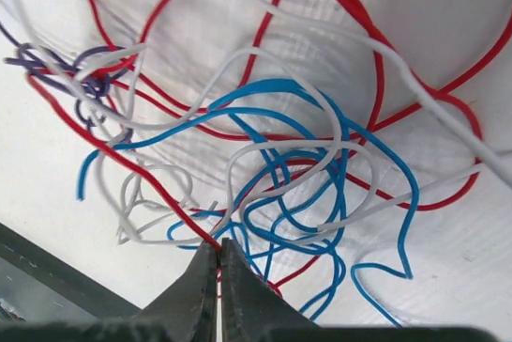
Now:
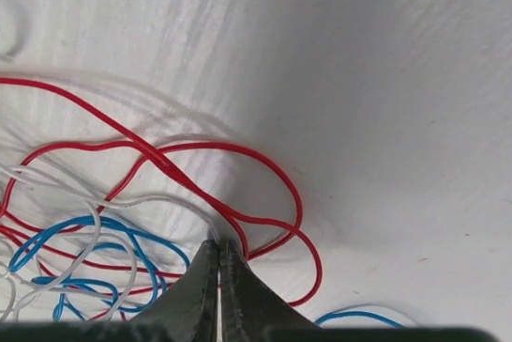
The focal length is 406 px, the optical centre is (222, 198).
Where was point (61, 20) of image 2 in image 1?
out of view
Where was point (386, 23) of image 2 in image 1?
out of view
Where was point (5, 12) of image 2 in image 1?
out of view
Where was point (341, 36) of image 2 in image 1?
out of view
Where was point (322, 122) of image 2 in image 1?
out of view
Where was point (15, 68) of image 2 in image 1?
out of view
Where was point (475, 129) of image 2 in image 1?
out of view
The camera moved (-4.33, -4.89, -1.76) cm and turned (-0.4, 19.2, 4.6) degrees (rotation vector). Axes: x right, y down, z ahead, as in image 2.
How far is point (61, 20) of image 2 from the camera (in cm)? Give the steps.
Same point in image 1: out of view, so can't triangulate
Depth ≈ 9.8 cm
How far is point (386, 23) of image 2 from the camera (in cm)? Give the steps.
Same point in image 1: out of view, so can't triangulate
Depth ≈ 8.3 cm
